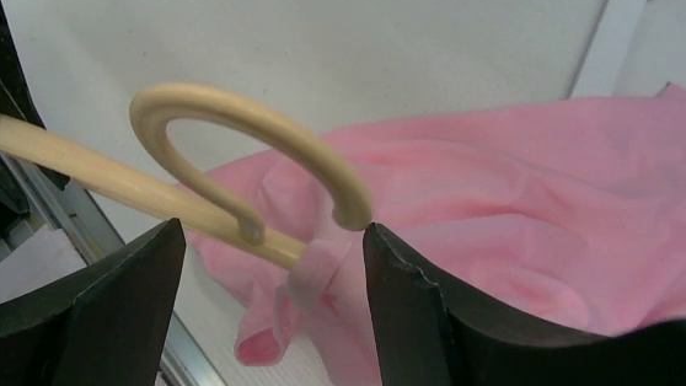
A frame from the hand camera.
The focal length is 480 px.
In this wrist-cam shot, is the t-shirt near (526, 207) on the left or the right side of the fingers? Right
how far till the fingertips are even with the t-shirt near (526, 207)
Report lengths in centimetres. 16.7 centimetres
